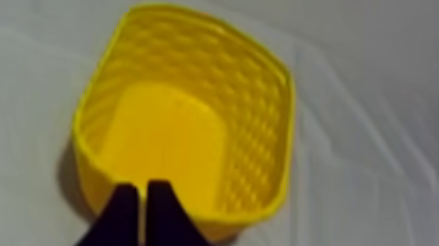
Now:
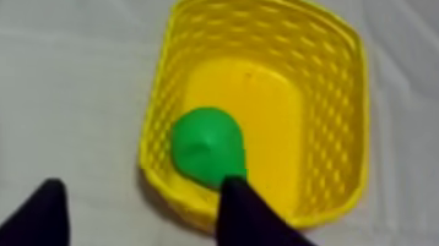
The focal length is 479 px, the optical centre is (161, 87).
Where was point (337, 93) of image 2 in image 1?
[263, 126]
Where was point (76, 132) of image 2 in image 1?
[7, 116]
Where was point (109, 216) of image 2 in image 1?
[23, 199]
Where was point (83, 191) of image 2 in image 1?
[4, 173]
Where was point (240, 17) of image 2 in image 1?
[183, 42]
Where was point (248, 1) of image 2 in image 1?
[194, 26]
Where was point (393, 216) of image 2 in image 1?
out of view
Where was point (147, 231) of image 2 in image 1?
[58, 222]
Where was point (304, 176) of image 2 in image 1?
[220, 201]
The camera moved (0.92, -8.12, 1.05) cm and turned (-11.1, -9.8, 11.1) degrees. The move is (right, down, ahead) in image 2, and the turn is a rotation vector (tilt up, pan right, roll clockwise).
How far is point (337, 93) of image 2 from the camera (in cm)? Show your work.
In image 1: (263, 126)
Lens distortion: too large to triangulate
Depth: about 42.5 cm
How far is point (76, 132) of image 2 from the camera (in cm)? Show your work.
In image 1: (7, 116)
Lens distortion: too large to triangulate
Depth: about 44.8 cm
